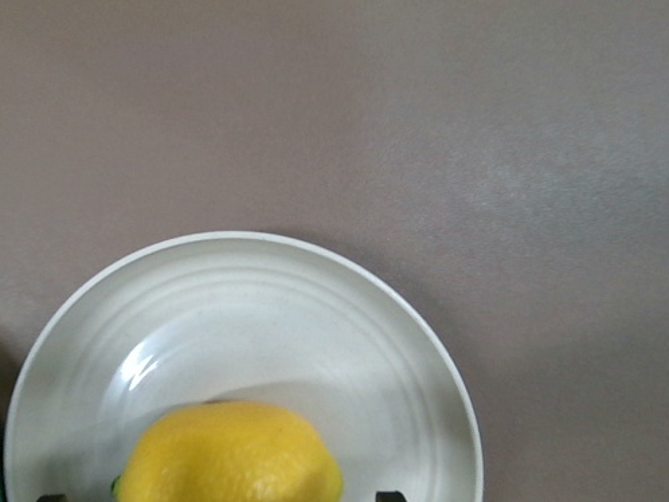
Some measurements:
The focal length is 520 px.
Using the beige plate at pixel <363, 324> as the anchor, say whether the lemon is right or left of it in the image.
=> left
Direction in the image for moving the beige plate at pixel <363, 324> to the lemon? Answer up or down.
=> down
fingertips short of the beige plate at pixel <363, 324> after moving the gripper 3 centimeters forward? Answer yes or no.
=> yes
